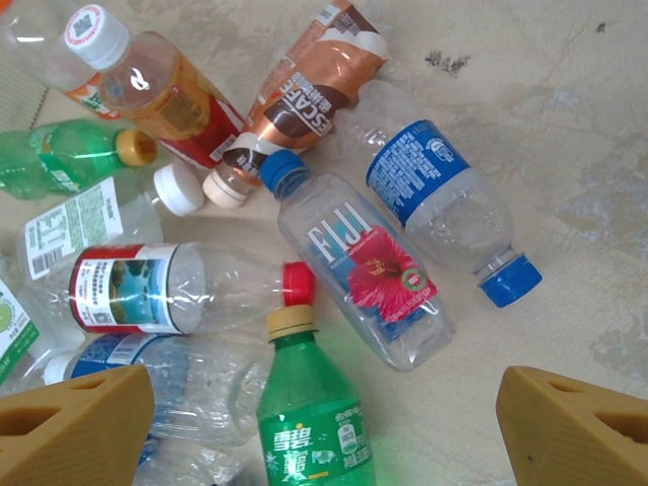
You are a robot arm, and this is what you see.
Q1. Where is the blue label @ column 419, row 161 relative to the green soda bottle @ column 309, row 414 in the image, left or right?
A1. Right.

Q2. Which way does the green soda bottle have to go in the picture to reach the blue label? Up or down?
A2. Up.

